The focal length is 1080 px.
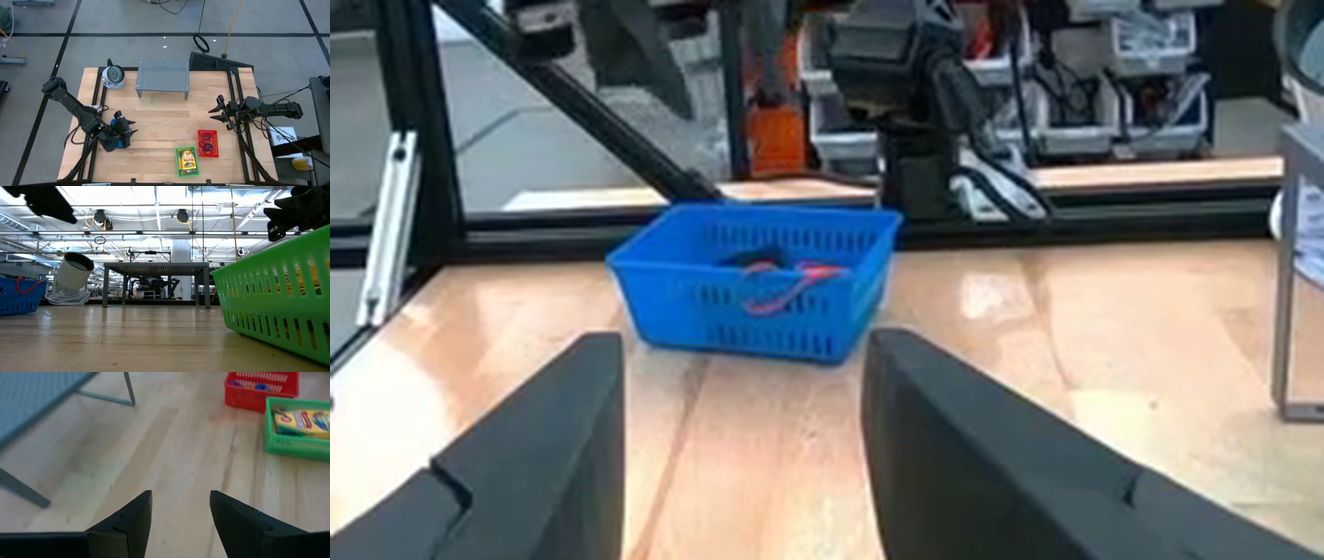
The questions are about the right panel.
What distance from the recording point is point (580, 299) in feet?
2.337

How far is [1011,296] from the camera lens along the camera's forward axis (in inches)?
27.14

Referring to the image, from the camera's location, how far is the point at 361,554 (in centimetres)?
5.9

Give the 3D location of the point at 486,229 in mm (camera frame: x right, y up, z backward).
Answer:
(-269, 39, -817)

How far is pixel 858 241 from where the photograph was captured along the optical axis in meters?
0.678

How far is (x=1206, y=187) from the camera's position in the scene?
810 mm

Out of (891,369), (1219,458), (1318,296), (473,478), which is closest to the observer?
(473,478)

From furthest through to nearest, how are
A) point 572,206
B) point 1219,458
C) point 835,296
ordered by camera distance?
point 572,206 > point 835,296 > point 1219,458

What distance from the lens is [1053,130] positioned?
2432 millimetres

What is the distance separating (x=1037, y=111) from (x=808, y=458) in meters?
2.041

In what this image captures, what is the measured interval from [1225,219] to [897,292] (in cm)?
23.2

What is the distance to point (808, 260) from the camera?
2.263 ft

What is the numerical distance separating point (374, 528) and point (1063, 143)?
2.418 meters

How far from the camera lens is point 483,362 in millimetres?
629

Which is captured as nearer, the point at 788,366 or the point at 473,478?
the point at 473,478

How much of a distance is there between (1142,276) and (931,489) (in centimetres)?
64.6

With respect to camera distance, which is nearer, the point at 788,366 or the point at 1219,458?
the point at 1219,458

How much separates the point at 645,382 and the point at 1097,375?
238 mm

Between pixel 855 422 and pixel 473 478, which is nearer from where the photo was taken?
pixel 473 478

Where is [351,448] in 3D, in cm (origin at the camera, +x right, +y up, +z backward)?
(-24.9, -9.0, -53.6)

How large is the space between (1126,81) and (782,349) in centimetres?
196.2

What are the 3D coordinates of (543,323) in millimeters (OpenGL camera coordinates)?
(-185, -28, -679)

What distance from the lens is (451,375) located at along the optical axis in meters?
0.611
